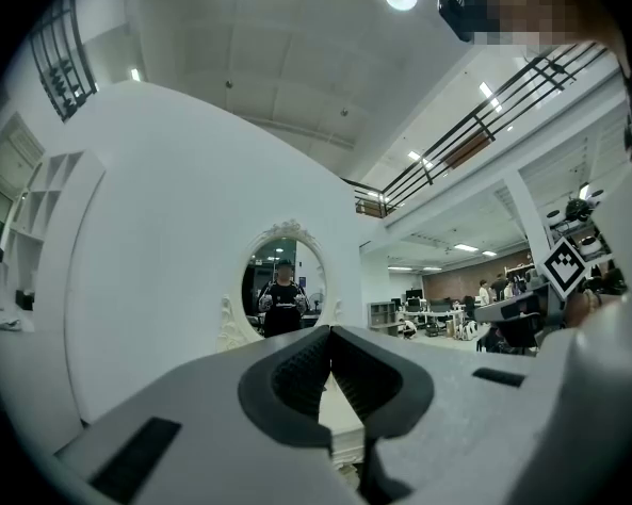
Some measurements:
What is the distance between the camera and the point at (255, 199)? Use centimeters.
about 87.5 centimeters
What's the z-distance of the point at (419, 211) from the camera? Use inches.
about 98.1 inches
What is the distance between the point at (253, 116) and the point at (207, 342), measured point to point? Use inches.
about 208.5 inches
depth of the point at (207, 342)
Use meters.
about 0.621 meters
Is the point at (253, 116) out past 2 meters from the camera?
yes
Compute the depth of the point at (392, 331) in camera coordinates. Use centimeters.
about 346.3 centimeters
